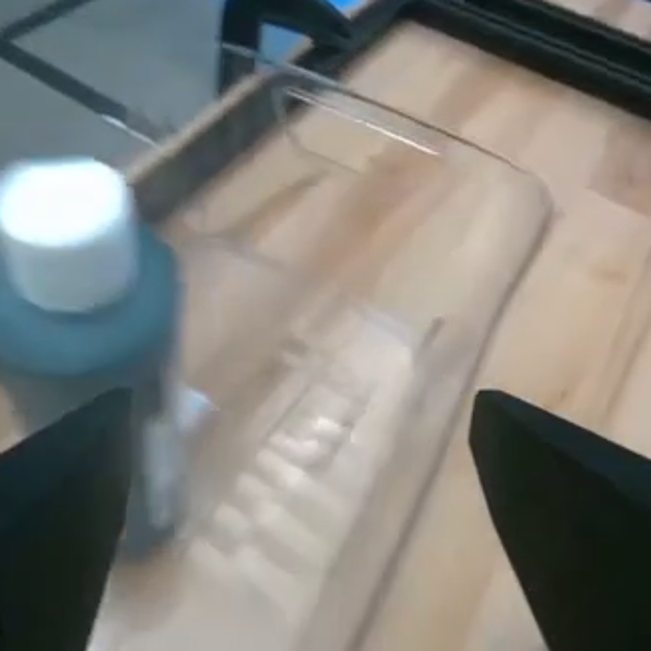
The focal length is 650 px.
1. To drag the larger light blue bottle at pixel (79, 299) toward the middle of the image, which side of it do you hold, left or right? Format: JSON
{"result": "right"}
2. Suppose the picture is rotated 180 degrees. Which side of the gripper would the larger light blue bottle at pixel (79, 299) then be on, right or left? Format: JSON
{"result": "right"}
